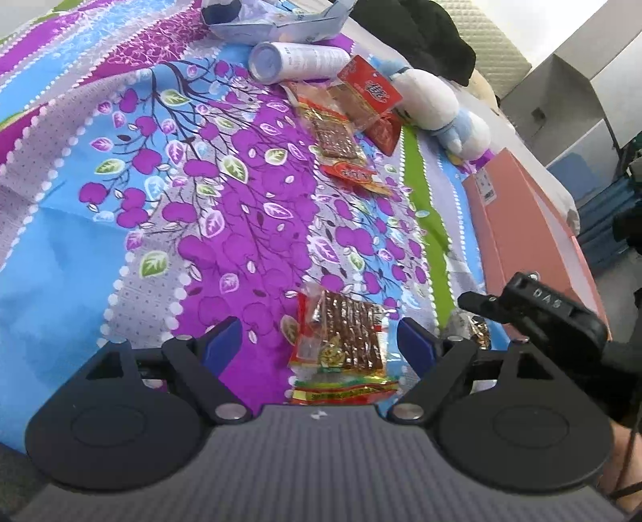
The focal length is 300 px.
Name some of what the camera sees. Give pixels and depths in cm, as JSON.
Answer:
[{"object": "floral bedspread", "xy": [169, 225], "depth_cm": 17.1}]

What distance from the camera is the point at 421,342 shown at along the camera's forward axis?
0.117 metres

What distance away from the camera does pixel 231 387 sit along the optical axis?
0.150 m

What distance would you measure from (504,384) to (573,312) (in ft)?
0.436

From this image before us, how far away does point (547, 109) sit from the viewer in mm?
1647

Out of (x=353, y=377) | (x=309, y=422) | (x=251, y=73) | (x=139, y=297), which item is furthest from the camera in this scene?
(x=251, y=73)

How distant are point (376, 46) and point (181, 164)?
1.922 feet

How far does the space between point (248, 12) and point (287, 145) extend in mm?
295

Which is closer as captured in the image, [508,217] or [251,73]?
[251,73]

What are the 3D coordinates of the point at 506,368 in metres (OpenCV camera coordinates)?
(0.056, 0.035, 0.073)

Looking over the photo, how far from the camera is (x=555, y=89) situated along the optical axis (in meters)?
1.502

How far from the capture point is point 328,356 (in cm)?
17.8

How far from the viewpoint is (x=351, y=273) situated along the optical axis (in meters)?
0.235

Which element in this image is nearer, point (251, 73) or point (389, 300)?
point (389, 300)

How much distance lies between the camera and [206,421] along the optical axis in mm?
59

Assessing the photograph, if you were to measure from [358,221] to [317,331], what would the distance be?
123mm

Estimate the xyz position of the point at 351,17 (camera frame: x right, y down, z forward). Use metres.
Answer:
(0.078, -0.597, 0.592)

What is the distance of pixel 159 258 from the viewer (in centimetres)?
15.8
